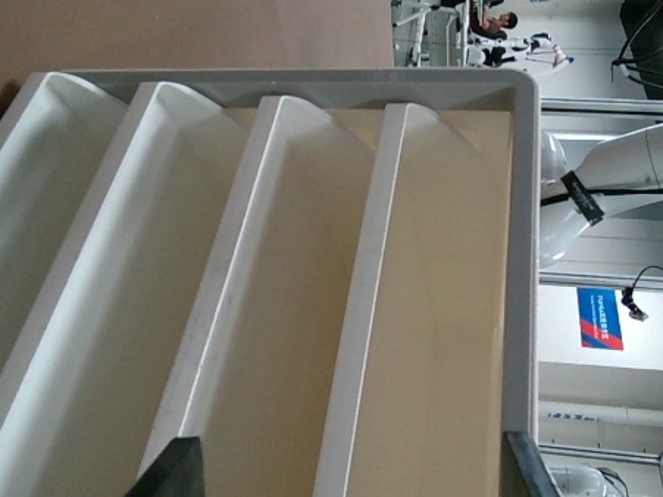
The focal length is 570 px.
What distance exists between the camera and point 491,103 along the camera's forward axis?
0.28m

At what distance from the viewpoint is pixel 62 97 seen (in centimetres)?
33.4

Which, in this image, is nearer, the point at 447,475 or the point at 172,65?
the point at 447,475

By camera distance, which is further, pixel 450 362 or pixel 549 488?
pixel 450 362

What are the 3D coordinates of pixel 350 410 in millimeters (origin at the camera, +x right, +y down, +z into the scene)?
(8, 62, 219)

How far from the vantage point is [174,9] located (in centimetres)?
48.4

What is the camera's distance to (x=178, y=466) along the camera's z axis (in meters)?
0.14

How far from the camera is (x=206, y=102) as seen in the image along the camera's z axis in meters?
0.32

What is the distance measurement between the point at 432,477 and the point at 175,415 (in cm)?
10.5

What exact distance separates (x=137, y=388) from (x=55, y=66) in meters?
0.21

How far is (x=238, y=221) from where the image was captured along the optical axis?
26.6 centimetres

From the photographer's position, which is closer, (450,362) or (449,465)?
(449,465)

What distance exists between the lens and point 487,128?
0.29 m

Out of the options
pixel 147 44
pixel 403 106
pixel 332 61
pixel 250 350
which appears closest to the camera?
pixel 250 350

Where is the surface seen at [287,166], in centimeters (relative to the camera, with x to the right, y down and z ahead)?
(-2.2, -4.3, 30.2)

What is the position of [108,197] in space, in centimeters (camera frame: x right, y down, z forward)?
(-10.5, -2.4, 28.2)

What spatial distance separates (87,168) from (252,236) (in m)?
0.14

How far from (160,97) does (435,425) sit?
0.22 m

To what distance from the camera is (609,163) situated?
63.3 cm

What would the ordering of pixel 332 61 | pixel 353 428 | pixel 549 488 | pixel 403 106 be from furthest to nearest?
pixel 332 61, pixel 403 106, pixel 353 428, pixel 549 488

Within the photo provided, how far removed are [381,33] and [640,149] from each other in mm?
827

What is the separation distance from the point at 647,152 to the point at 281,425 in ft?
1.80

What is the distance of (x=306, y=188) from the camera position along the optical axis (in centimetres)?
30.9
